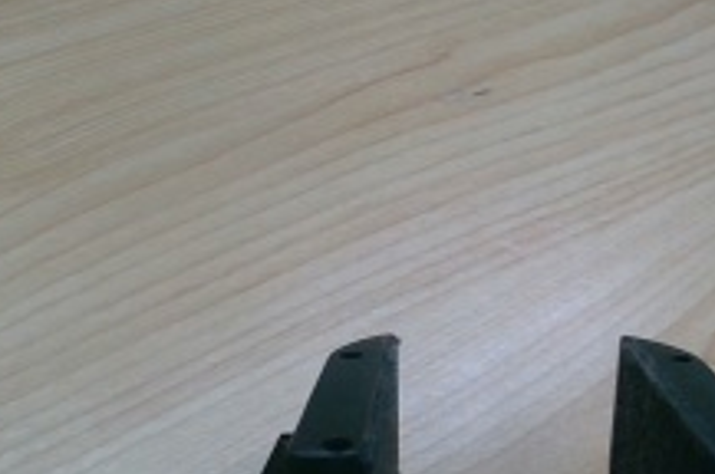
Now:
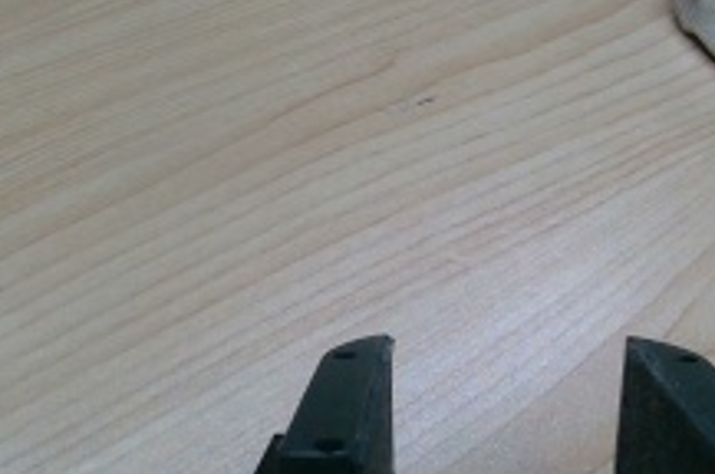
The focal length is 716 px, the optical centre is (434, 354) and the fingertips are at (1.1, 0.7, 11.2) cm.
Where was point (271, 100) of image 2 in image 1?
[330, 82]
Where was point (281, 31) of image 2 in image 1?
[340, 16]
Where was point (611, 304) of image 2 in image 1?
[662, 301]
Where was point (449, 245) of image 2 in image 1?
[505, 234]
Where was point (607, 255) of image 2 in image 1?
[659, 253]
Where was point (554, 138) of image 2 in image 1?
[607, 137]
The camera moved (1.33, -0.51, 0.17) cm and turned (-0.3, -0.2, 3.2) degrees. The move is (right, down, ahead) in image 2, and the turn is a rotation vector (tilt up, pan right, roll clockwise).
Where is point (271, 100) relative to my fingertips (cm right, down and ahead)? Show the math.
Match in image 1: (330, 82)
Lens distortion: small
With the camera's turn undone = (330, 82) rotated by (0.3, 0.2, -3.2) degrees = (317, 84)
Parallax in x = 317 − 271 = 46 px
Pixels from centre = 317 − 434 = -117 px
Depth = (focal length × move right − pixels from centre × move ahead) / parallax = (716 × 1.33 − (-117) × 0.17) / 46 = (952.28 − (-19.89)) / 46 = 972.17 / 46 = 21.1 cm
Right of the camera = (x − centre x) × depth / focal length = (271 − 434) × 21.1 / 716 = -4.8 cm
Down from the camera = (y − centre y) × depth / focal length = (100 − 354) × 21.1 / 716 = -7.5 cm
Offset = (right, down, depth) − fingertips = (-4.8, -7.5, 21.1) − (1.1, 0.7, 11.2) = (-5.9, -8.2, 9.9) cm
Would the fingertips close on that exact spot? no
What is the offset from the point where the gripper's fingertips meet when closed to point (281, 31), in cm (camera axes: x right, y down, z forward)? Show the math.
Match in image 1: (340, 16)
Lens distortion: small
With the camera's turn undone = (340, 16) rotated by (0.3, 0.2, -3.2) degrees = (323, 17)
Parallax in x = 323 − 281 = 42 px
Pixels from centre = 323 − 434 = -111 px
Depth = (focal length × move right − pixels from centre × move ahead) / parallax = (716 × 1.33 − (-111) × 0.17) / 42 = (952.28 − (-18.87)) / 42 = 971.15 / 42 = 23.1 cm
Right of the camera = (x − centre x) × depth / focal length = (281 − 434) × 23.1 / 716 = -4.9 cm
Down from the camera = (y − centre y) × depth / focal length = (31 − 354) × 23.1 / 716 = -10.4 cm
Offset = (right, down, depth) − fingertips = (-4.9, -10.4, 23.1) − (1.1, 0.7, 11.2) = (-6.0, -11.1, 11.9) cm
Would the fingertips close on that exact spot? no
